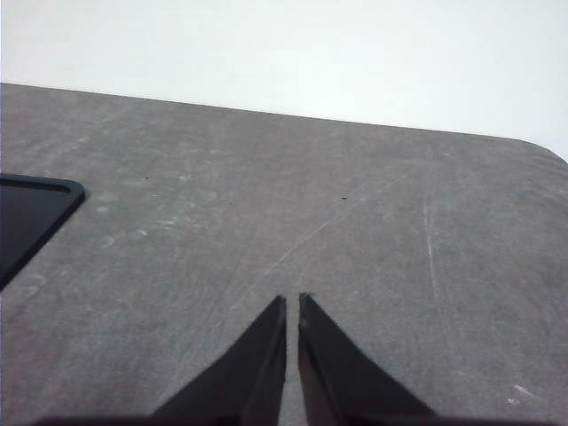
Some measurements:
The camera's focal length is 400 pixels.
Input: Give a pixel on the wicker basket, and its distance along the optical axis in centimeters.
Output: Wicker basket not found.
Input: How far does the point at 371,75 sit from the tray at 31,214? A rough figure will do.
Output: 53 cm.
